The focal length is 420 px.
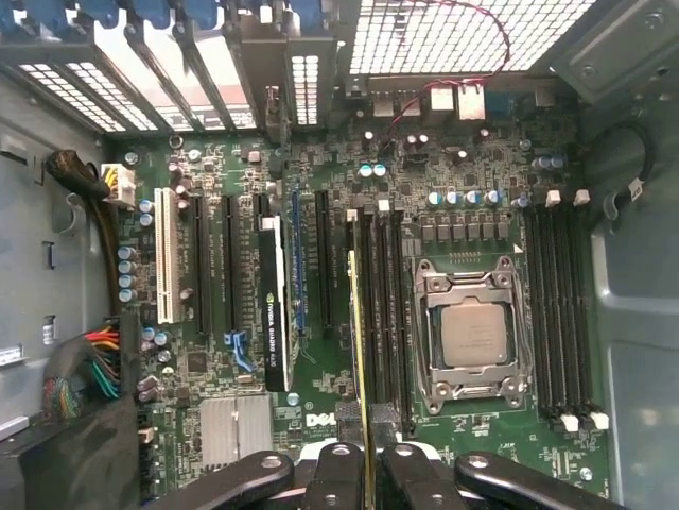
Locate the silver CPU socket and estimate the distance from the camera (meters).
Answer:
(471,335), 0.278 meters

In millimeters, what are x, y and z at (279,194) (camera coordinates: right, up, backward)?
(-29, 33, -213)

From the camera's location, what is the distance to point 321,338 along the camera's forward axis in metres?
0.280

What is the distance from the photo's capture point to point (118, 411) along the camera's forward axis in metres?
0.227

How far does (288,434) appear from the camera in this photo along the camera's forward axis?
27.5cm

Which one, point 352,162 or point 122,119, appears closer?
point 122,119

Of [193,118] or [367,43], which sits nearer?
[367,43]

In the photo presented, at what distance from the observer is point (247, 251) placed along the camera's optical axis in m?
0.281

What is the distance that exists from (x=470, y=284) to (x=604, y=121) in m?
0.135

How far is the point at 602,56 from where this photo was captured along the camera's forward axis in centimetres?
21.9

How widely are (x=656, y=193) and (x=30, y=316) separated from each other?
1.119 feet

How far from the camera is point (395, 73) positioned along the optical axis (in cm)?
25.6

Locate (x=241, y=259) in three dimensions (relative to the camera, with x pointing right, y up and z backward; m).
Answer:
(-0.064, 0.001, -0.279)

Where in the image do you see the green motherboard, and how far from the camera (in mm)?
[350, 170], 287 mm

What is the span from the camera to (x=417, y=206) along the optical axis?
288mm

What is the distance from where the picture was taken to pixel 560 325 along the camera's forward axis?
0.944ft

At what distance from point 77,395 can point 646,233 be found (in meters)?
0.330

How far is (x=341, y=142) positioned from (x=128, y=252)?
0.514 ft

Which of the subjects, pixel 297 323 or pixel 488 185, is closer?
pixel 297 323
